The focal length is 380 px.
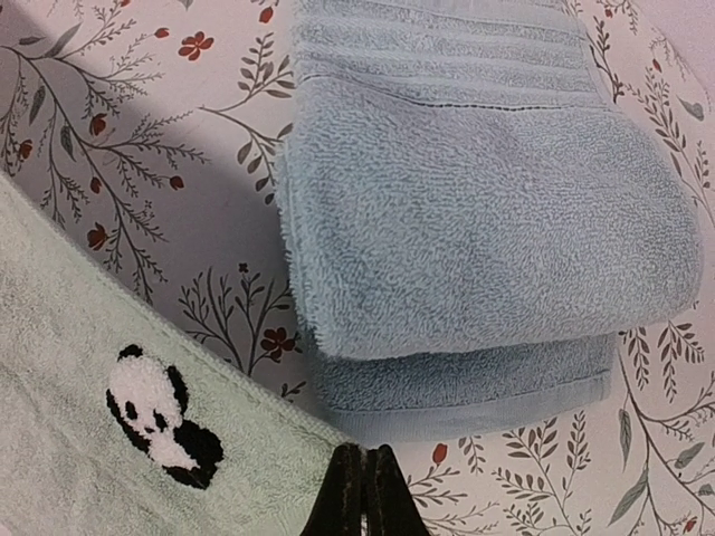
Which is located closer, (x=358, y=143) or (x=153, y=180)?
(x=358, y=143)

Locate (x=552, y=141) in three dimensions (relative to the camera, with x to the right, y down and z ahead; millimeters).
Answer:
(74, -48, 128)

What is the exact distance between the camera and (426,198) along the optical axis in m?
0.100

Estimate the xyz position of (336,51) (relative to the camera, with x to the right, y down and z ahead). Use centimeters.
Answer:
(-0.9, -8.9, 14.2)

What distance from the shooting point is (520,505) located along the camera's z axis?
5.94 inches

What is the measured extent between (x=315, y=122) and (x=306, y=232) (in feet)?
0.108

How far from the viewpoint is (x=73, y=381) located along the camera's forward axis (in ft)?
0.522

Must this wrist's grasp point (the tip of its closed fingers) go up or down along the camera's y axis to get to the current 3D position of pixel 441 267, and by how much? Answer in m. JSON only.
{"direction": "up", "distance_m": 0.052}

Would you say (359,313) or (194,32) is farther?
(194,32)

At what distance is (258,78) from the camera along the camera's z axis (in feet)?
0.491

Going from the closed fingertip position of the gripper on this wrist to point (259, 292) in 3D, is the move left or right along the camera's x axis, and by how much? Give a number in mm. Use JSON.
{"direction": "left", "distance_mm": 41}

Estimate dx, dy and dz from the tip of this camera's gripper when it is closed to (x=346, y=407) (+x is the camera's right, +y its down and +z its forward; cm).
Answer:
(-0.6, -0.1, 3.9)

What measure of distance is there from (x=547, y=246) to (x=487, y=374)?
62mm

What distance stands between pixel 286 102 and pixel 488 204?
0.098 metres

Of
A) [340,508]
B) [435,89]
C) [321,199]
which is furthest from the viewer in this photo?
[435,89]

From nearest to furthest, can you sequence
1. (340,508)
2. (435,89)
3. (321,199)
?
(340,508)
(321,199)
(435,89)

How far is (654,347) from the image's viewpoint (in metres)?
0.156

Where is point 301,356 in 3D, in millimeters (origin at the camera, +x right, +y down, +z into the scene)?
(-23, 36, 148)

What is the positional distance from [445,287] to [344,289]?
2.8 cm

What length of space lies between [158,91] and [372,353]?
149 mm

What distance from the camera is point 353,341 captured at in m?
0.102

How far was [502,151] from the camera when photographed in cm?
11.5

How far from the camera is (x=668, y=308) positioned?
11.2cm

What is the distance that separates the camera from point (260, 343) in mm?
147

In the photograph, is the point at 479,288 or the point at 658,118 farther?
the point at 658,118

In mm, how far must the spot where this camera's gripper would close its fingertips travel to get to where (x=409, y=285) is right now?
49

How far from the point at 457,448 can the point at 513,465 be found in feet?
0.104
